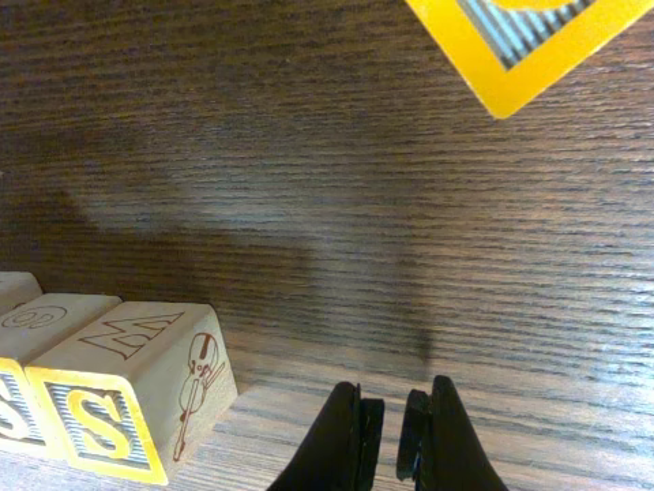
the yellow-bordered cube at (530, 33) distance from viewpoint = 5 cm.
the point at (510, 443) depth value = 10 cm.
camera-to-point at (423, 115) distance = 8 cm.
